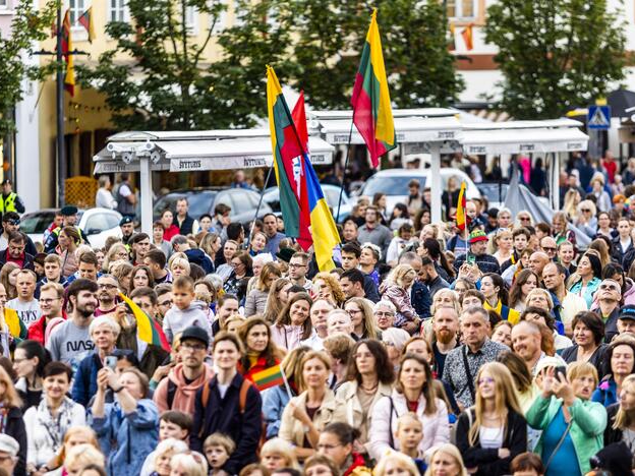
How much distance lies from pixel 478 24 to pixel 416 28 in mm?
16414

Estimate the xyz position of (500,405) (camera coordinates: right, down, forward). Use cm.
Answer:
(108, 99, 1064)

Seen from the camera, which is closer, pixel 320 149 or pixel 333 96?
pixel 320 149

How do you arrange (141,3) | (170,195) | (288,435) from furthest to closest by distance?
(141,3) → (170,195) → (288,435)

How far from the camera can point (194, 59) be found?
3699 cm

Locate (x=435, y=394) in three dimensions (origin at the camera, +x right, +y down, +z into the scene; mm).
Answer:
(713, 948, 10963)

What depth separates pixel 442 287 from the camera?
1694cm

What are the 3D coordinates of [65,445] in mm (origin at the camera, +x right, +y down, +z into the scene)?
(-1447, 1195, 10371)

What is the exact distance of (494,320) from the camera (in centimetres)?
1429

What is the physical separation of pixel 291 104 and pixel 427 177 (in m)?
6.39

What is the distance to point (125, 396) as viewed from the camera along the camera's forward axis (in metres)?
10.8

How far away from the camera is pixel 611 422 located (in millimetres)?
10958

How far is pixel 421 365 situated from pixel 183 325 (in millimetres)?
3478

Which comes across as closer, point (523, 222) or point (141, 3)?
point (523, 222)

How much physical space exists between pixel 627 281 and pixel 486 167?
1441 inches

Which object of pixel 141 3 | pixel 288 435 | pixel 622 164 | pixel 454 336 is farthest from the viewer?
pixel 622 164

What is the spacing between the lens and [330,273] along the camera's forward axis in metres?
15.6

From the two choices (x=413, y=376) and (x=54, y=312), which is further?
(x=54, y=312)

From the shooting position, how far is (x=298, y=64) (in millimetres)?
37874

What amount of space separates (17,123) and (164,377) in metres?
28.8

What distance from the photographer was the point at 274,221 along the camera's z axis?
2222 centimetres

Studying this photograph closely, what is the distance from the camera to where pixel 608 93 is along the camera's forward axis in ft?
157

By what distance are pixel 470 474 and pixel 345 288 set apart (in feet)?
16.7
